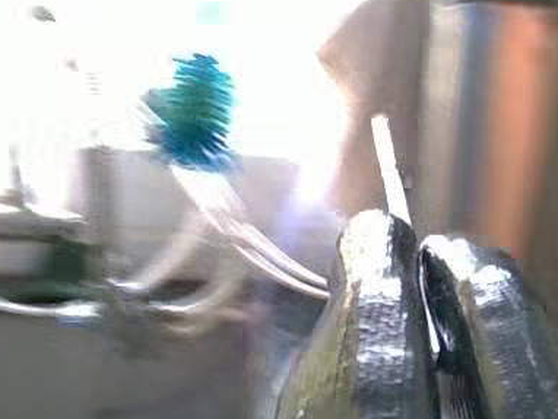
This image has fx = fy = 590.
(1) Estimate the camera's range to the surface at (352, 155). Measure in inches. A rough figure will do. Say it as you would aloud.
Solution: sixteen inches
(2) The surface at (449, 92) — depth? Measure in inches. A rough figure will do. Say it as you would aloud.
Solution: thirteen inches
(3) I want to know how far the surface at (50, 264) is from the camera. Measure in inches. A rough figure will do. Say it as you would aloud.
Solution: twenty-two inches
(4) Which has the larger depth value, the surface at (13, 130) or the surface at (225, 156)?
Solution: the surface at (13, 130)
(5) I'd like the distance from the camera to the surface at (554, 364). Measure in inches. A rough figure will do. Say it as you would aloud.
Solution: two inches
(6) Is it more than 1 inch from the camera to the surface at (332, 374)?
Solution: yes
